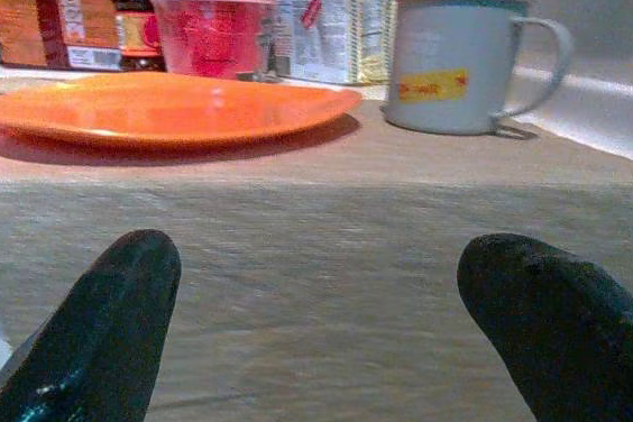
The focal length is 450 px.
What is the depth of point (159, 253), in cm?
9.1
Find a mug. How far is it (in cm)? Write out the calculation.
Location: (458, 37)
Edge pixels: (393, 58), (566, 70)
Size in pixels = √((566 - 393)² + (70 - 58)²) = 173 px
Physical size ≈ 10.1 cm
Depth = focal length · physical size / size in pixels = 450 · 10.1 / 173 = 26.3 cm
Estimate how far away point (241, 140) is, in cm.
22.7
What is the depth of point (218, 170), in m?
0.206
